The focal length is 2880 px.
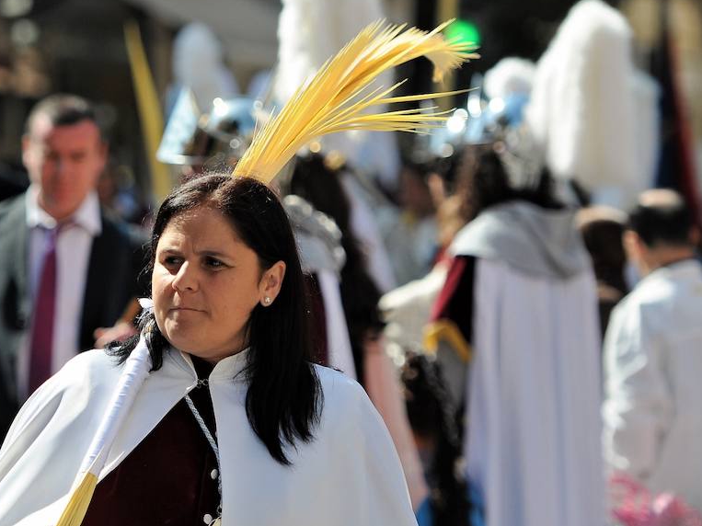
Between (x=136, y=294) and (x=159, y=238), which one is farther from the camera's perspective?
(x=136, y=294)

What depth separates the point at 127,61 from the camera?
40.2 m

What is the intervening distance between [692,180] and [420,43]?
1402 cm

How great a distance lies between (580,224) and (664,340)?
228 cm

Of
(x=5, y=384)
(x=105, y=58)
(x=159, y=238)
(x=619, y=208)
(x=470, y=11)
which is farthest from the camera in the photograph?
(x=105, y=58)

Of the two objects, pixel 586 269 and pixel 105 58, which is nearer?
pixel 586 269

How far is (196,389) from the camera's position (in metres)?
6.12

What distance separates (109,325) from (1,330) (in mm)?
461

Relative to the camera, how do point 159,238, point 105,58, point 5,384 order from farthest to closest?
point 105,58 > point 5,384 > point 159,238

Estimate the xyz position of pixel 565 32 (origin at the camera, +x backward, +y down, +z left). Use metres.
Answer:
(-14.78, -1.18, -1.10)

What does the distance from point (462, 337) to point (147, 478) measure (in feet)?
20.6

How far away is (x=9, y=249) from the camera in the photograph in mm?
10408

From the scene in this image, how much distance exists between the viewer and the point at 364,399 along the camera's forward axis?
6098 millimetres

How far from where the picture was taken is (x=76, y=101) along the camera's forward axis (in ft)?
36.7

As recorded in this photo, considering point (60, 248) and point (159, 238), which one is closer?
point (159, 238)

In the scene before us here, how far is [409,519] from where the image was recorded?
5.95 metres

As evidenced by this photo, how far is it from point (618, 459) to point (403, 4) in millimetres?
24572

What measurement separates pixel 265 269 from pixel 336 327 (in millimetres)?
3516

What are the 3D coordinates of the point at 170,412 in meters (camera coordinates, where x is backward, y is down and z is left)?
(-6.07, 0.32, 0.38)

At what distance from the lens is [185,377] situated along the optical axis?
606 centimetres

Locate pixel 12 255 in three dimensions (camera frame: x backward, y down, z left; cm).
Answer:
(-1038, -3, 122)

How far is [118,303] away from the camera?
10470mm

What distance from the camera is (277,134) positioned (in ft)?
21.0
